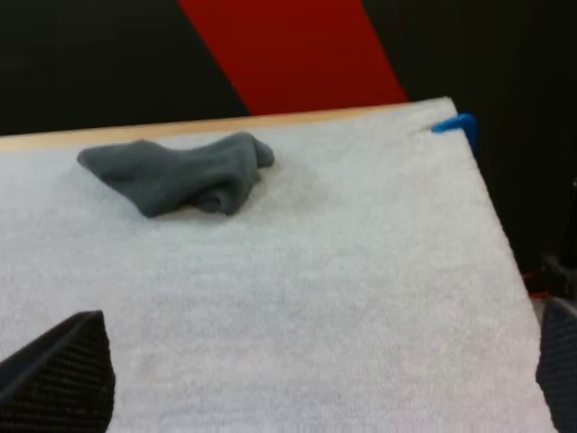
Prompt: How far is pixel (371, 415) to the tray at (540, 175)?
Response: not in the image

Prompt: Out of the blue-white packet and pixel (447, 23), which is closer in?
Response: not visible

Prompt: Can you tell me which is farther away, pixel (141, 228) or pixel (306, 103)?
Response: pixel (306, 103)

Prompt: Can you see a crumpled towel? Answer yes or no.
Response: yes

